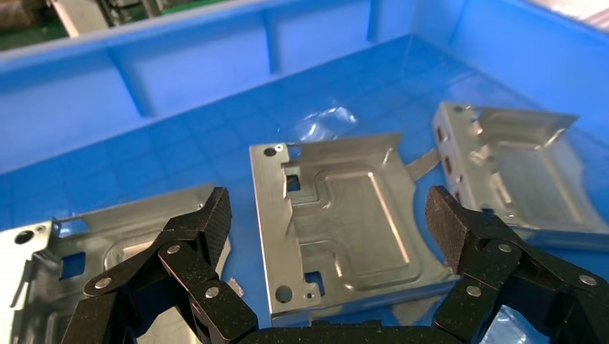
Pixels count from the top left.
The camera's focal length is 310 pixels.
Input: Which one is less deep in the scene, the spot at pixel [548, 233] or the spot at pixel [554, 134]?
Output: spot at pixel [548, 233]
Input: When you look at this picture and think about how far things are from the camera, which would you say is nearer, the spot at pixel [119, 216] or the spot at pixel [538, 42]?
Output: spot at pixel [119, 216]
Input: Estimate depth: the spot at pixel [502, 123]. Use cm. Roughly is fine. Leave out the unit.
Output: 23
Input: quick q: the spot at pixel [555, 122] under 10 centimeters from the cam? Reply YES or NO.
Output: NO
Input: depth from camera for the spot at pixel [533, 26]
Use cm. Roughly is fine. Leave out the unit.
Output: 25
